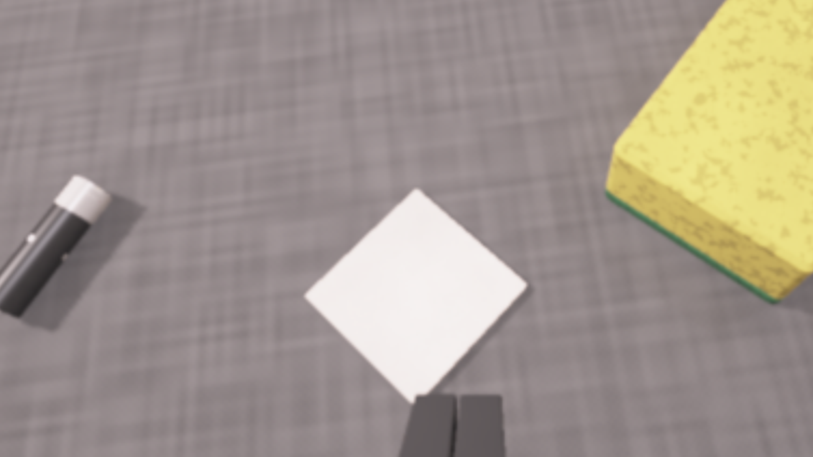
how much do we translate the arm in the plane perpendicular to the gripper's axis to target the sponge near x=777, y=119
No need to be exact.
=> Right 9 cm, up 3 cm.
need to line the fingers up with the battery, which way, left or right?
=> Left.
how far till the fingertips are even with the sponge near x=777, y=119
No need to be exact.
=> 11 cm.
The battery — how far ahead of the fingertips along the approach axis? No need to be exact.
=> 10 cm.
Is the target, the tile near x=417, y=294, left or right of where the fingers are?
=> Left.
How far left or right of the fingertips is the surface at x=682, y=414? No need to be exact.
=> Right 6 cm.
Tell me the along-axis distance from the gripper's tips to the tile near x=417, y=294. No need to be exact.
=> 10 cm.
